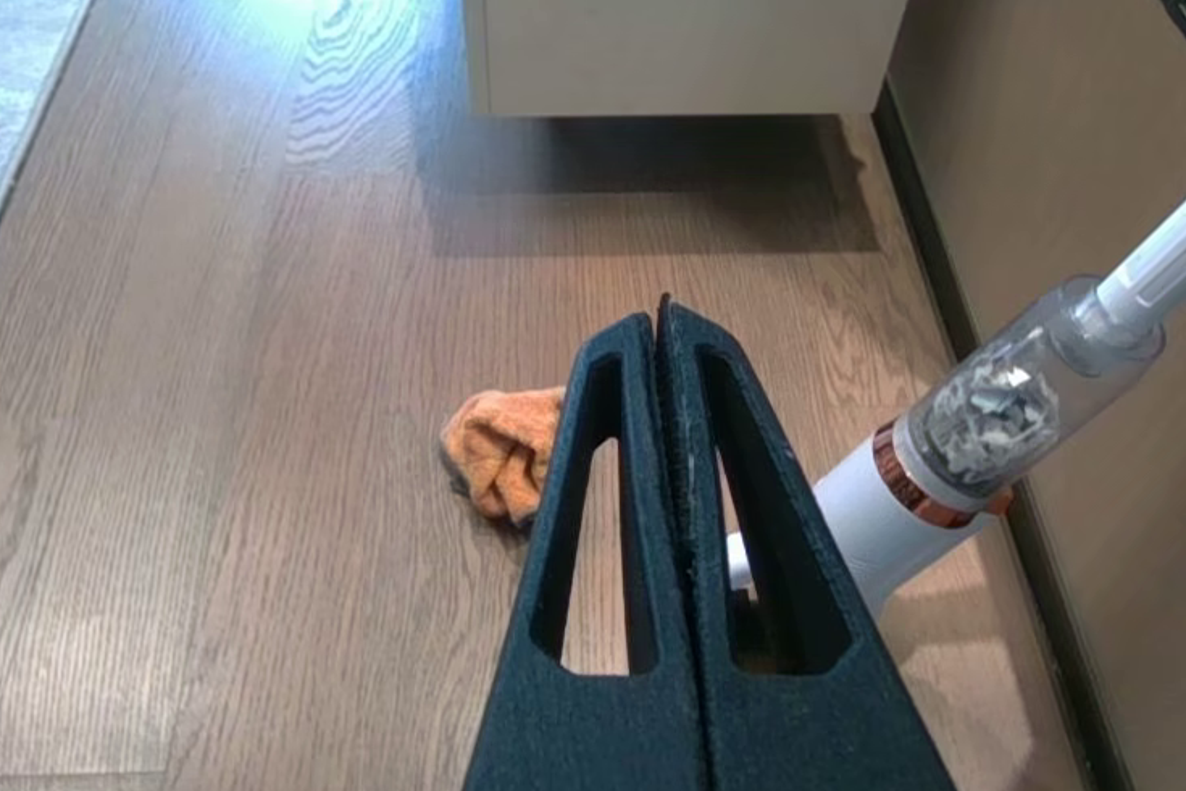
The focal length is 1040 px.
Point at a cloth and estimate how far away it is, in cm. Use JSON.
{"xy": [496, 446], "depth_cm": 79.4}
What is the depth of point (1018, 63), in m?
0.794
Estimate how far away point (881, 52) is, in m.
0.920
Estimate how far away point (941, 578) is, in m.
0.806
